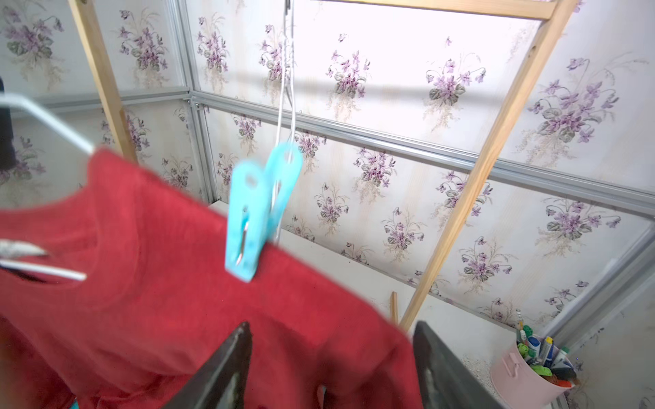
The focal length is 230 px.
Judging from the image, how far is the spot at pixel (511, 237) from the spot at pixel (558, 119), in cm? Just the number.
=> 25.6
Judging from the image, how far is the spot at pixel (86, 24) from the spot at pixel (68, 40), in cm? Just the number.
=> 30.9
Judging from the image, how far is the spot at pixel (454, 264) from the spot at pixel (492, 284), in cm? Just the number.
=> 10.2
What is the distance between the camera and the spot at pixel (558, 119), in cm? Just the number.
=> 43.8
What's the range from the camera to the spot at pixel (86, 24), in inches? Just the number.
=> 12.9
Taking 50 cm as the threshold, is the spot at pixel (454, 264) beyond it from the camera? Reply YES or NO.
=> YES
